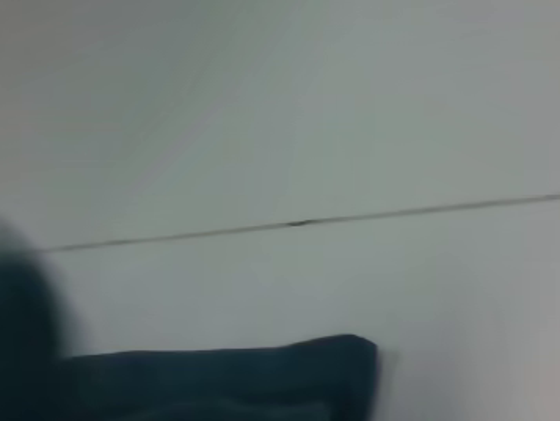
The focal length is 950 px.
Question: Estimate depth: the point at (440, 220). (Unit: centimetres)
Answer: I'd estimate 41.6 centimetres.

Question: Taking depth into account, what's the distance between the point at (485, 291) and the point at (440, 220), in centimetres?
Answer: Around 4.9 centimetres, point to point.

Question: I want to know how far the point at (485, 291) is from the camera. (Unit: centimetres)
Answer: I'd say 37.7 centimetres.

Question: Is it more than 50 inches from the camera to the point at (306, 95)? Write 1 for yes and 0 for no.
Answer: 0

